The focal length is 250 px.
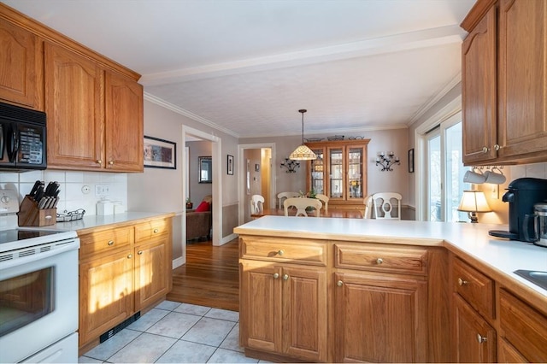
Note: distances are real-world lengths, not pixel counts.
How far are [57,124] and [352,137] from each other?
451 cm

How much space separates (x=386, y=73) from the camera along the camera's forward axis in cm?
248

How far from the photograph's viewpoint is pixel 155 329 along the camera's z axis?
2.11 m

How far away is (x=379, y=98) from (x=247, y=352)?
312 centimetres

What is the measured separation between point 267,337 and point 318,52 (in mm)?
2147

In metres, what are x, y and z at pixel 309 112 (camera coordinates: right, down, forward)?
(0.56, -1.07, 3.87)

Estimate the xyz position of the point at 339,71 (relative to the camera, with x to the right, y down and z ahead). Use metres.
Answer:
(0.64, -1.06, 2.43)

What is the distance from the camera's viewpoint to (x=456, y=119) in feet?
8.98

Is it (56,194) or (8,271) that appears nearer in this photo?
(8,271)

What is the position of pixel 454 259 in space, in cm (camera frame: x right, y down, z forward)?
(93, 40, 130)

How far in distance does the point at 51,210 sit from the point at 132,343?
117cm

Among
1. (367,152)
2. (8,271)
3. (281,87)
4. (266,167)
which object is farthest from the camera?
(266,167)

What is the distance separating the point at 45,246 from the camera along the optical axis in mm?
1417

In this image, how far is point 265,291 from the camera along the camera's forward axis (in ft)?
5.37

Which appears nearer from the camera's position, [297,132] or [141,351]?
[141,351]

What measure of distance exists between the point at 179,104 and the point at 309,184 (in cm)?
279

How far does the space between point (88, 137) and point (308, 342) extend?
91.2 inches

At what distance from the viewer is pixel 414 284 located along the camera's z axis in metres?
1.41

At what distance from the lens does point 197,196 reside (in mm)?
6805

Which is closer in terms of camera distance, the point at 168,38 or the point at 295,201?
the point at 168,38

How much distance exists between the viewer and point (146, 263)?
2285 millimetres

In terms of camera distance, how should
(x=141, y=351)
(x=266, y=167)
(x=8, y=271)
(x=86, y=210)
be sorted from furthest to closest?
(x=266, y=167)
(x=86, y=210)
(x=141, y=351)
(x=8, y=271)

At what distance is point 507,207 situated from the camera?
186 centimetres
